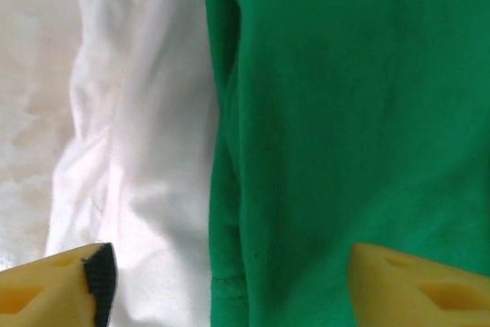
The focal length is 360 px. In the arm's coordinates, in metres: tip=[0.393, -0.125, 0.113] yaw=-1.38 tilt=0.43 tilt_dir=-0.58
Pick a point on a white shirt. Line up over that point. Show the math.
White shirt: pixel (138, 150)
Going straight down, the gripper lands at: (193, 201)
Error right in the picture ~ -0.019 m
Error up in the picture ~ 0.021 m
Picture right, in the arm's axes = (cos(yaw), sin(yaw)) = (cos(-1.38), sin(-1.38)) = (0.190, -0.982)
Picture up, in the arm's axes = (-sin(yaw), cos(yaw)) = (0.982, 0.190)
Move = error right * picture right + error up * picture up = -0.019 * (0.190, -0.982) + 0.021 * (0.982, 0.190) = (0.017, 0.023) m
Target = tip + move = (0.393, -0.125) + (0.017, 0.023) = (0.410, -0.102) m
Distance to move = sqrt(0.017**2 + 0.023**2) = 0.029 m
Lined up before the move (within 0.02 m)? 0.029 >= 0.02, so no
